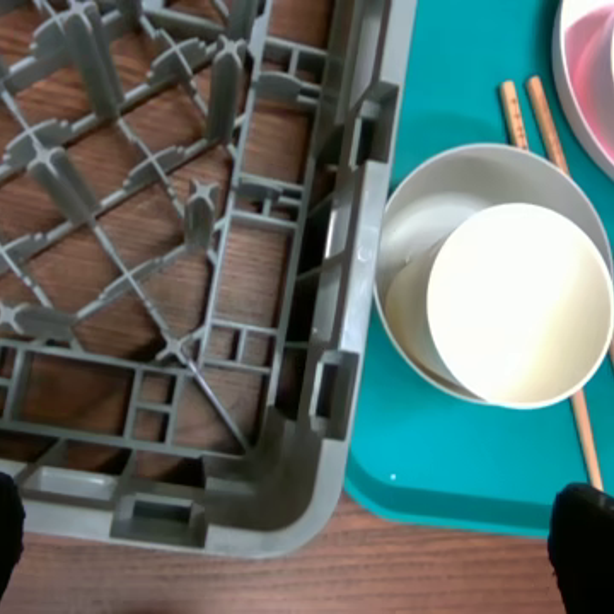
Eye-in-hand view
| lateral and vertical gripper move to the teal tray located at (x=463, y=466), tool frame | right 9 centimetres / down 13 centimetres |
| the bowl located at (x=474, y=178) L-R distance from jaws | right 9 centimetres |
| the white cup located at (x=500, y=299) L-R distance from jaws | right 8 centimetres |
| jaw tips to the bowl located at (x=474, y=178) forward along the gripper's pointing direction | 20 centimetres |
